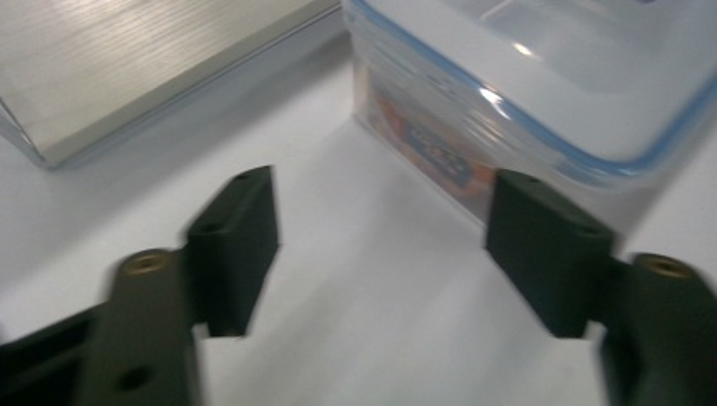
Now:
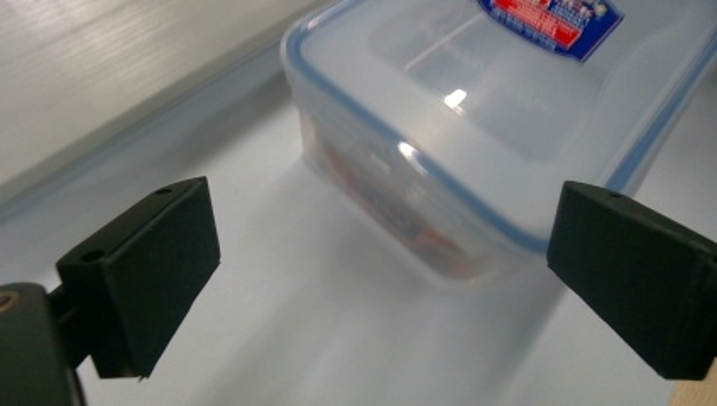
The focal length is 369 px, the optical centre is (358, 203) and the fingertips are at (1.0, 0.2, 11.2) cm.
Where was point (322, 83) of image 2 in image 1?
[382, 20]
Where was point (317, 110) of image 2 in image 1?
[375, 51]
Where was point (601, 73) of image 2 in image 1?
[670, 13]
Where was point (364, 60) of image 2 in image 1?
[429, 6]
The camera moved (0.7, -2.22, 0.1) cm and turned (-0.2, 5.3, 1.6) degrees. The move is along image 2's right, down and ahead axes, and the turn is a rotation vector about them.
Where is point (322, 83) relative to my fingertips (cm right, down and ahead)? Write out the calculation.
Same point in image 1: (382, 20)
Lens distortion: small
Without the rotation = (382, 20) rotated by (0.2, -5.3, -1.6) degrees = (343, 18)
Disparity in y = 18 − 83 = -65 px
Pixels from centre = 18 − 203 = -185 px
Depth = (focal length × move down − pixels from centre × move ahead) ÷ disparity = (369 × (-2.22) − (-185) × 0.1) ÷ (-65) = (-819.18 − (-18.5)) ÷ (-65) = -800.68 ÷ (-65) = 12.3 cm
Right of the camera = (x − centre x) × depth ÷ focal length = (322 − 358) × 12.3 ÷ 369 = -1.2 cm
Down from the camera = (y − centre y) × depth ÷ focal length = (83 − 203) × 12.3 ÷ 369 = -4.0 cm
From the fingertips = (right, down, depth) − fingertips = (-1.2, -4.0, 12.3) − (1.0, 0.2, 11.2) = (-2.2, -4.2, 1.1) cm
Is that point where the fingertips would close? no
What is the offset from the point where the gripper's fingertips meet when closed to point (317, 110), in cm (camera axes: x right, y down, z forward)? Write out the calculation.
Same point in image 1: (375, 51)
Lens distortion: small
Without the rotation = (375, 51) rotated by (0.2, -5.3, -1.6) degrees = (337, 49)
Disparity in y = 49 − 110 = -61 px
Pixels from centre = 49 − 203 = -154 px
Depth = (focal length × move down − pixels from centre × move ahead) ÷ disparity = (369 × (-2.22) − (-154) × 0.1) ÷ (-61) = (-819.18 − (-15.4)) ÷ (-61) = -803.78 ÷ (-61) = 13.2 cm
Right of the camera = (x − centre x) × depth ÷ focal length = (317 − 358) × 13.2 ÷ 369 = -1.5 cm
Down from the camera = (y − centre y) × depth ÷ focal length = (110 − 203) × 13.2 ÷ 369 = -3.3 cm
From the fingertips = (right, down, depth) − fingertips = (-1.5, -3.3, 13.2) − (1.0, 0.2, 11.2) = (-2.5, -3.5, 2.0) cm
Is that point where the fingertips would close? no
